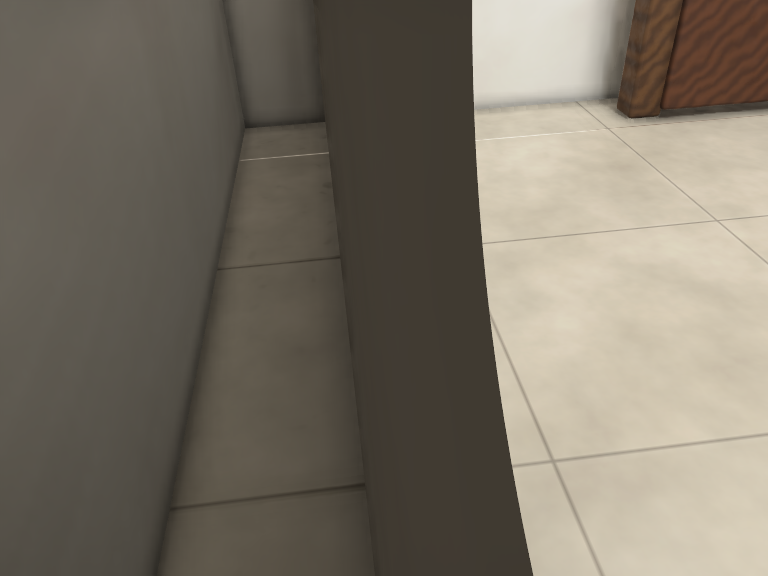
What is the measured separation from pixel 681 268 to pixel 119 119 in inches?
31.60

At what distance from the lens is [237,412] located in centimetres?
72.3

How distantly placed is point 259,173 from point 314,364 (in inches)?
24.82

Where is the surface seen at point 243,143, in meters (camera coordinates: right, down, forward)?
(-0.332, -0.341, 1.432)

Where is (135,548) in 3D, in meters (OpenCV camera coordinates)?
(-0.211, 0.221, 0.515)

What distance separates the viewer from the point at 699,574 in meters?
0.539

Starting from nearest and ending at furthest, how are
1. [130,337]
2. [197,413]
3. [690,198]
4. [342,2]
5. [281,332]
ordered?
[342,2] < [130,337] < [197,413] < [281,332] < [690,198]

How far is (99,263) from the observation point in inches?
19.70

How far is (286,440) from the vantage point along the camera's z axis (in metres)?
0.685

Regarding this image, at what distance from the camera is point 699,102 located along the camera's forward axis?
1428mm

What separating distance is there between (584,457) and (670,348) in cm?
23.1

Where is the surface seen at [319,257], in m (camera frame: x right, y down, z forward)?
(-0.107, -0.050, 1.001)

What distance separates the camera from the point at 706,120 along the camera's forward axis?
1.427 metres

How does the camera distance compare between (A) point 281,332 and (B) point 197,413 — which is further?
(A) point 281,332

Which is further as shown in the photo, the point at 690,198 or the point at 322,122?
the point at 322,122

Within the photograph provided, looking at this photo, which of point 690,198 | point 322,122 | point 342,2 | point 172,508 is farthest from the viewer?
point 322,122

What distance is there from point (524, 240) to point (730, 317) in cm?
32.7

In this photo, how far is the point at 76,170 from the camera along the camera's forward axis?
1.554ft

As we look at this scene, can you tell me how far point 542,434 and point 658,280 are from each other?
37.3 cm

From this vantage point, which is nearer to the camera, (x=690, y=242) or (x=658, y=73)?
(x=690, y=242)

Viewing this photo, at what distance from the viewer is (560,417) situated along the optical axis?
695 millimetres

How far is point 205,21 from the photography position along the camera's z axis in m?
1.108

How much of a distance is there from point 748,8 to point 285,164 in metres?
1.062
